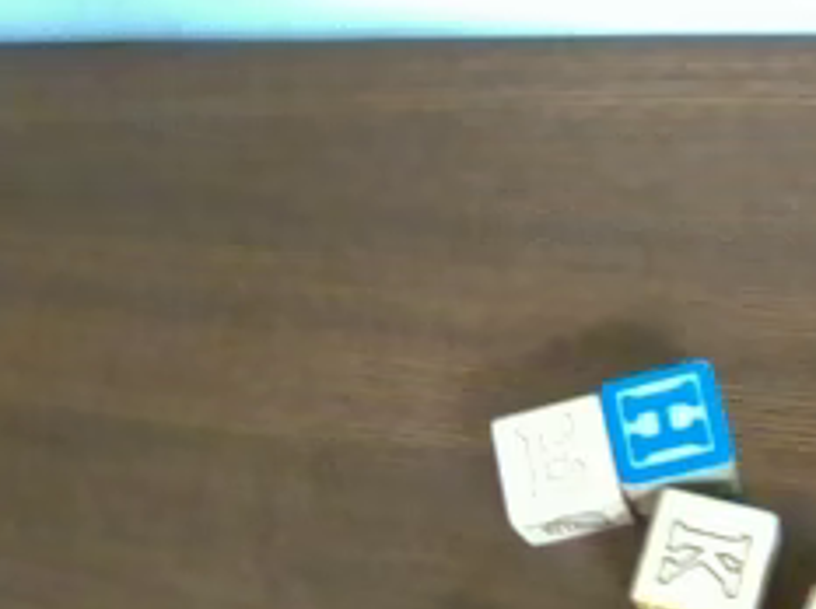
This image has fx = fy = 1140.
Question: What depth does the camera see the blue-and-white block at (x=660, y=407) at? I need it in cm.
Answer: It's roughly 30.4 centimetres from the lens.

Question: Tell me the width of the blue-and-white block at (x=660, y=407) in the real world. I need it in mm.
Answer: Just about 30 millimetres.

